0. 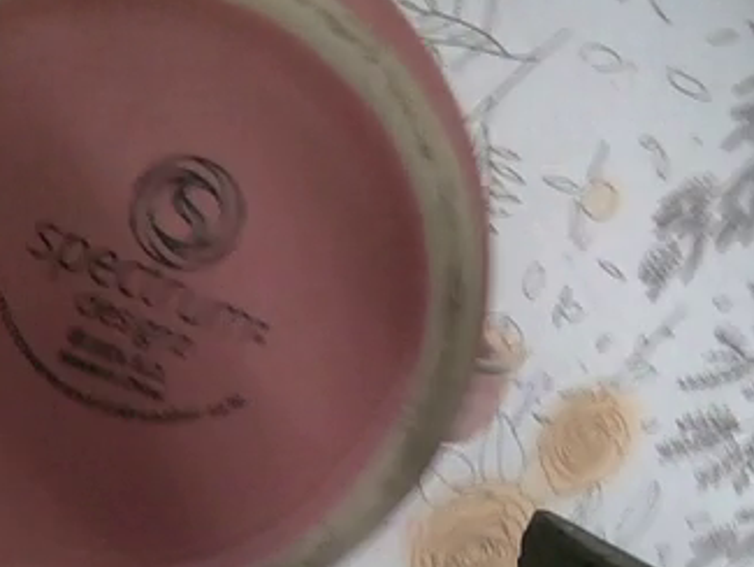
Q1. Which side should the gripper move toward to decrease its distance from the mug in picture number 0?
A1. Left.

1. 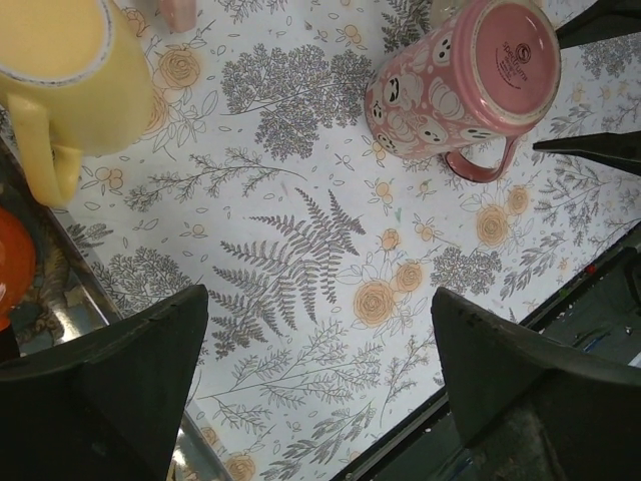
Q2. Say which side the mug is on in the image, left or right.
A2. Right.

